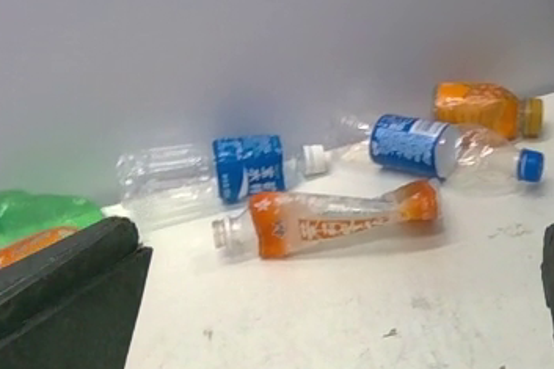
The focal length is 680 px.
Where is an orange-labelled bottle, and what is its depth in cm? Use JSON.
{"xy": [484, 104], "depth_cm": 71.3}
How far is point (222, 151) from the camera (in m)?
0.69
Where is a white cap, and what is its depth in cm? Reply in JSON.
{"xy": [313, 154], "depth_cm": 72.2}
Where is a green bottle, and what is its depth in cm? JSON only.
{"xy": [21, 214], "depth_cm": 65.9}
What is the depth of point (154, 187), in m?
0.70
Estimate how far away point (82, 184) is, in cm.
71.8
